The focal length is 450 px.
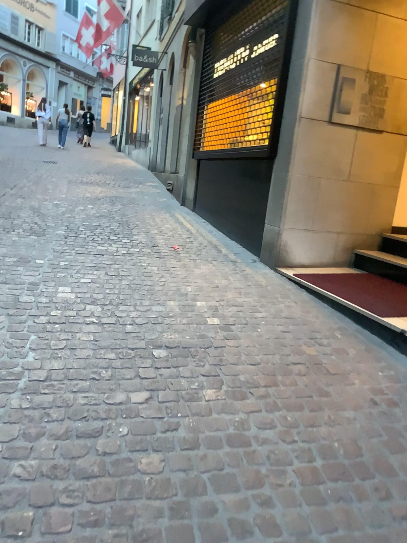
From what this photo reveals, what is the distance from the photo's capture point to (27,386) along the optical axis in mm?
1995

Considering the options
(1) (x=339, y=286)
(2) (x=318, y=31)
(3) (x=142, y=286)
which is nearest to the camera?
(3) (x=142, y=286)

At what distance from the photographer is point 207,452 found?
67.4 inches

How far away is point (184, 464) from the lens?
5.36 ft

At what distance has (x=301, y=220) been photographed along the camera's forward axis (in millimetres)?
4332

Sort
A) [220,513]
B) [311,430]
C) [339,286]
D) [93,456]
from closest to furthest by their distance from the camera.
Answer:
[220,513], [93,456], [311,430], [339,286]

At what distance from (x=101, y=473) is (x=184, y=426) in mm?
407

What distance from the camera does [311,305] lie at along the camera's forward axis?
11.2ft

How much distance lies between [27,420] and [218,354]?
1065 millimetres

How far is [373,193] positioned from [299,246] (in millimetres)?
936

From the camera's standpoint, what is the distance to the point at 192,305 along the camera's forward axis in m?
3.17

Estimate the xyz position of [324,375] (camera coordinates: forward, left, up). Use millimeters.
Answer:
(2375, -644, -581)

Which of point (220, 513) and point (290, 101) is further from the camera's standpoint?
point (290, 101)

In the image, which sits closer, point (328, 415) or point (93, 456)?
point (93, 456)

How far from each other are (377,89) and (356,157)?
0.64 m

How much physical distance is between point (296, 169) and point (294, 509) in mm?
3280

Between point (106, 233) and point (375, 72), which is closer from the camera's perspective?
point (375, 72)

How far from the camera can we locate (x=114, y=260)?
3969 millimetres

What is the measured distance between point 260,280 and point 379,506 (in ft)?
8.15

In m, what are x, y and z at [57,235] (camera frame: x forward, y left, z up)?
(4.57, 1.48, 0.31)

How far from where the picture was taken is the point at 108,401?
1.95 meters

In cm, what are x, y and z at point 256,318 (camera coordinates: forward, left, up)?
(306, -37, -36)

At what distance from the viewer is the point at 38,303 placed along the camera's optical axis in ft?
9.41
